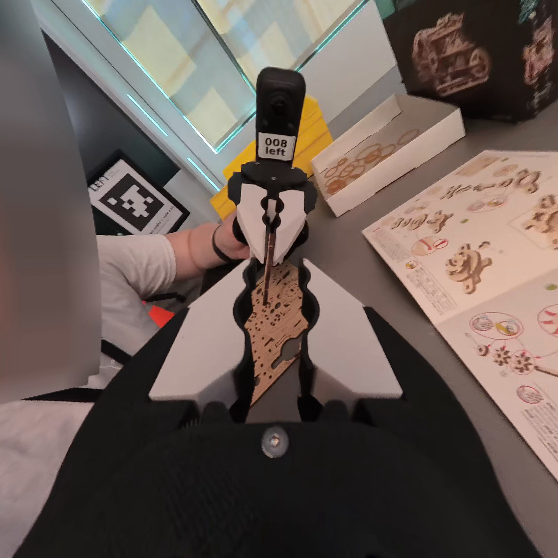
deeper of the surface at (317, 411) and the surface at (411, 49) = surface at (411, 49)
depth reading for the surface at (246, 274) (cm) = 12
the surface at (491, 398) compared to the surface at (82, 81), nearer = surface at (491, 398)
the surface at (454, 109) z-depth (cm) = 26
direct distance the surface at (491, 398)–the surface at (82, 81) (cm) = 170
